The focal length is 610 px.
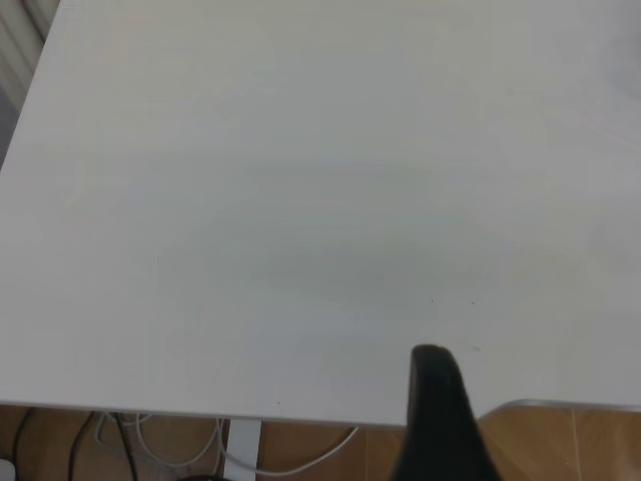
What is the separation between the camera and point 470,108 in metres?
0.524

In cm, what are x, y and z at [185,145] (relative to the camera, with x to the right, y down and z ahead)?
(-11.8, -8.5, 51.3)

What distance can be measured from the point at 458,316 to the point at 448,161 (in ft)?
0.435

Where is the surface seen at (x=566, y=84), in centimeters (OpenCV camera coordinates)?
(20.6, -14.1, 53.3)

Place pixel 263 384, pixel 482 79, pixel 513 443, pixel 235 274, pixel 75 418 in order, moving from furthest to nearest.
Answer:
pixel 75 418, pixel 513 443, pixel 482 79, pixel 235 274, pixel 263 384

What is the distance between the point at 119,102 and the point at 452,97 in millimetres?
286

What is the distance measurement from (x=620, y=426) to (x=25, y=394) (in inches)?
43.22

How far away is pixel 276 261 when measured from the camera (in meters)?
0.467

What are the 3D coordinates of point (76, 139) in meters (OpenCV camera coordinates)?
(-0.209, -0.090, 0.517)

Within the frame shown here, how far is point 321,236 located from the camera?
0.476 meters

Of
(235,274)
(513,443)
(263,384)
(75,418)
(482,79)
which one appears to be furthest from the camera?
(75,418)

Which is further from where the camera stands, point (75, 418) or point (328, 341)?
point (75, 418)

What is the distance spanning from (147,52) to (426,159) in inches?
10.56

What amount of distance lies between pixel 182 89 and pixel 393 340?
28.5 cm

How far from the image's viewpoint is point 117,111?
1.734 ft

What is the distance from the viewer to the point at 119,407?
423 mm

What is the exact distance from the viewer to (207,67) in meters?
0.547

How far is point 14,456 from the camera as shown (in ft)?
4.079

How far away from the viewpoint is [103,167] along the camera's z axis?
0.505 m

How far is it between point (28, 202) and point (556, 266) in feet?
1.354

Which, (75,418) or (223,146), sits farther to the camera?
(75,418)

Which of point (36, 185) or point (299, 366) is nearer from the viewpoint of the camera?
point (299, 366)

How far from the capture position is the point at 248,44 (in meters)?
0.558
